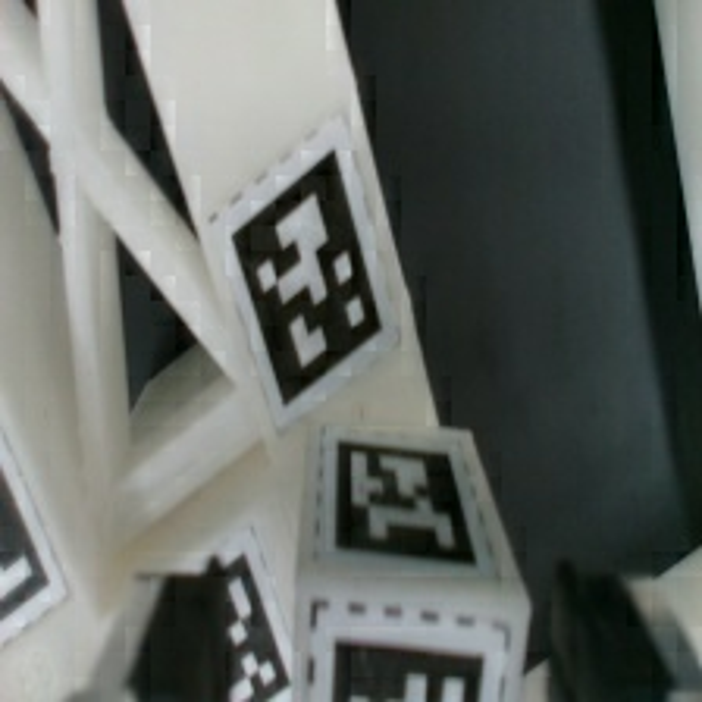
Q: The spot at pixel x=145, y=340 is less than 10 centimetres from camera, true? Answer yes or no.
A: no
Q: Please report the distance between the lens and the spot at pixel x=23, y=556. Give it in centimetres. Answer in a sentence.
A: Along the camera's viewing axis, the spot at pixel x=23, y=556 is 10.0 centimetres out.
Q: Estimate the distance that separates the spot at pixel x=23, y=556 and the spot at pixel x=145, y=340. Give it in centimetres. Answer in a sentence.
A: In the real scene, the spot at pixel x=23, y=556 and the spot at pixel x=145, y=340 are separated by 9.5 centimetres, point to point.
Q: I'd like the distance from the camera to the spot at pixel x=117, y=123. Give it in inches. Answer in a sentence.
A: The spot at pixel x=117, y=123 lies at roughly 6.9 inches from the camera.
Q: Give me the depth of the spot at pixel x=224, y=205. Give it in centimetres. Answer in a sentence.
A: The spot at pixel x=224, y=205 appears at a camera distance of 8.6 centimetres.
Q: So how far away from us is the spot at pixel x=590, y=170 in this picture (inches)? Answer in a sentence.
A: The spot at pixel x=590, y=170 is at a depth of 7.2 inches.
